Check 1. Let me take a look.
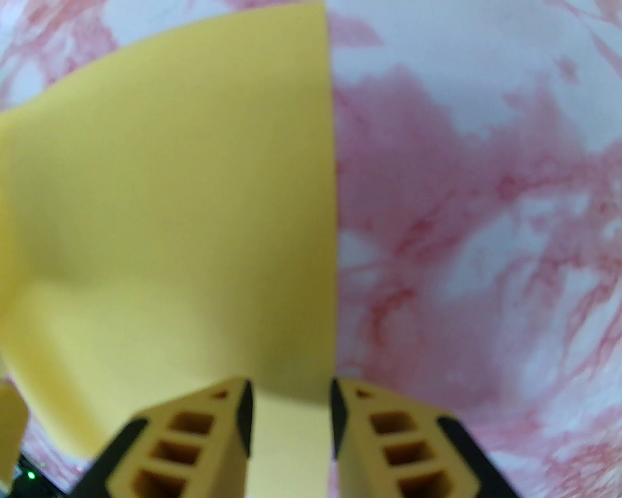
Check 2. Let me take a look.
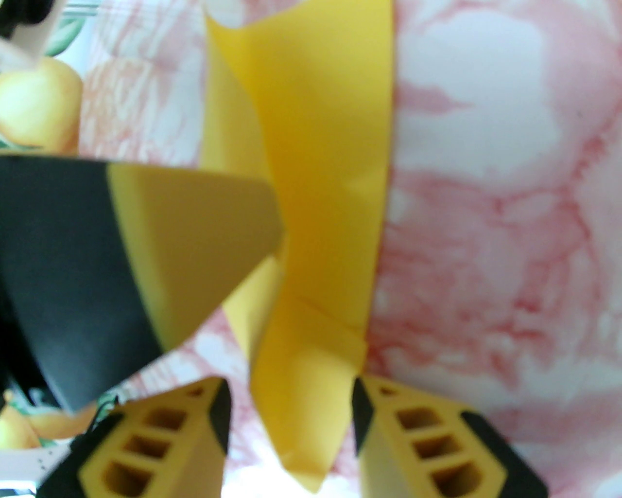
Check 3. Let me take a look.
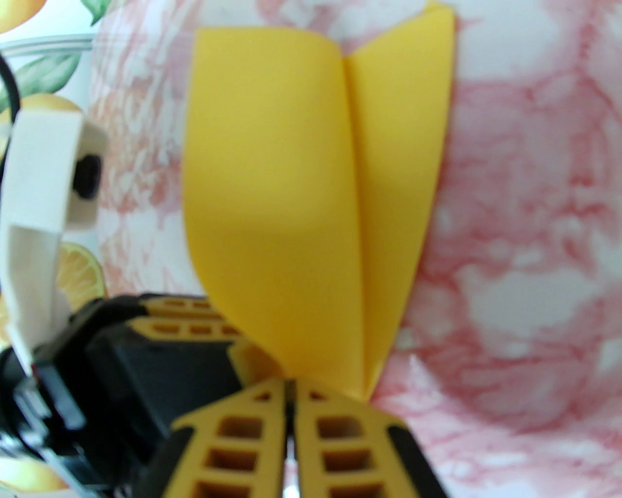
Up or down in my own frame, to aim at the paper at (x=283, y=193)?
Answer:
up
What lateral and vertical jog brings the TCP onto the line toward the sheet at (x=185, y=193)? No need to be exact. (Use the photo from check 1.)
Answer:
left: 0.03 meters, then up: 0.05 meters
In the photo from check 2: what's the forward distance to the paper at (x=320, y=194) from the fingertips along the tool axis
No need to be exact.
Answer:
0.03 meters
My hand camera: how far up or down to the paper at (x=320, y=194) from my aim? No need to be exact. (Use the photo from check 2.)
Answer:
up: 0.05 meters
